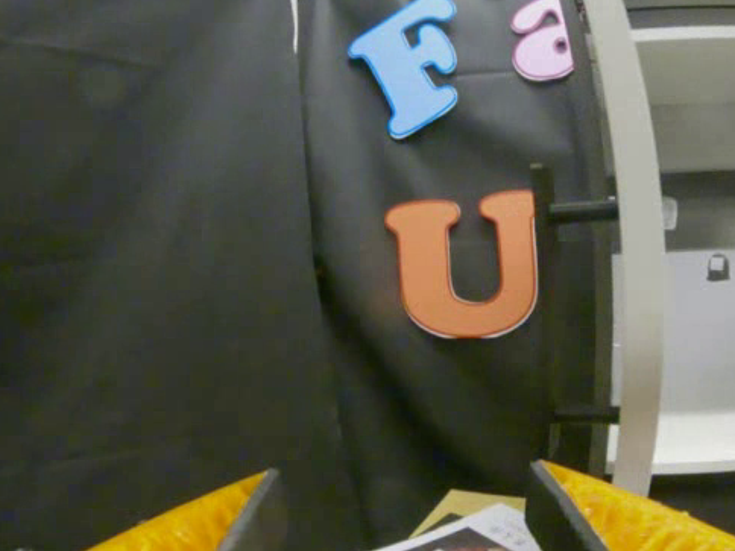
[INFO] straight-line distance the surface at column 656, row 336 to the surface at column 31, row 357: 70.8 centimeters
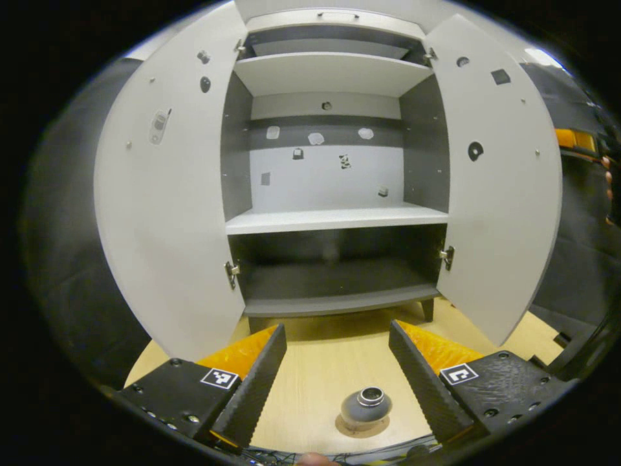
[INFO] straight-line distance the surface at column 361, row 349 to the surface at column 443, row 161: 51.1 centimeters
